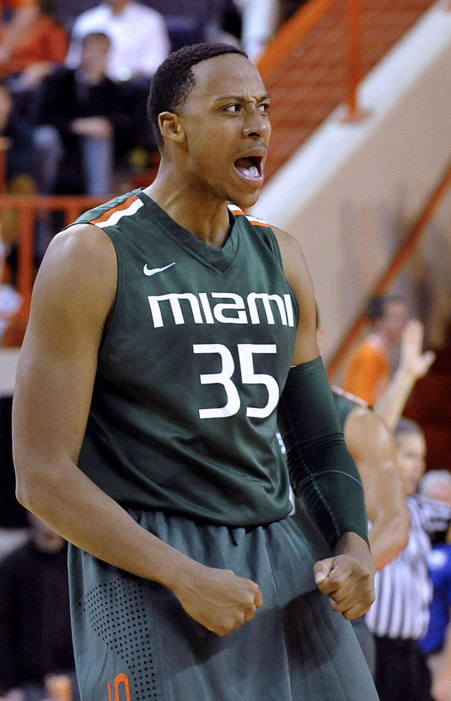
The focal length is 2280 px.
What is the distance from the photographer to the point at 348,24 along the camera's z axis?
53.6 feet

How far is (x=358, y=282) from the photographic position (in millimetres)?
16266

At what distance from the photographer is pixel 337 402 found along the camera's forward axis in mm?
7836

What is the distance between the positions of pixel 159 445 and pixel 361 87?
1305 cm

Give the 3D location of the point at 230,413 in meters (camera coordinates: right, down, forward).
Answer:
(0.01, 0.12, 4.37)

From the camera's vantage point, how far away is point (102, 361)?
429 centimetres

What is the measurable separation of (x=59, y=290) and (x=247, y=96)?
612 mm

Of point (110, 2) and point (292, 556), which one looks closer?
point (292, 556)

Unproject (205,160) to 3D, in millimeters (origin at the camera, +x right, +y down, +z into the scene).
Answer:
(-39, -374, 4504)

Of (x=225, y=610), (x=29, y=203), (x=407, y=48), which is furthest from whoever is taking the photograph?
(x=407, y=48)

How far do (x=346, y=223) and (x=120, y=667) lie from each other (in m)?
12.0

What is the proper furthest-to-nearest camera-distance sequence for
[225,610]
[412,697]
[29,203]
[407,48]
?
[407,48]
[29,203]
[412,697]
[225,610]

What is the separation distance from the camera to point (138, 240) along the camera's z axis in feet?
14.6

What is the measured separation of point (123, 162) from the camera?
54.0 ft

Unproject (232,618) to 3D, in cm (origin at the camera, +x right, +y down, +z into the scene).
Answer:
(1, 47, 398)

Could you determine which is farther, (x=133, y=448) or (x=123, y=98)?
(x=123, y=98)

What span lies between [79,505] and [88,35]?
12.6 m

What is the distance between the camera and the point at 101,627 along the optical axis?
4281mm

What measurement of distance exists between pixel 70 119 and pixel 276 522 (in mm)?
11739

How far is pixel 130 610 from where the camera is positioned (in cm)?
422

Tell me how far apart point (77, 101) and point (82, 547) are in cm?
1235

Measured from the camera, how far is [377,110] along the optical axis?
16.7 m
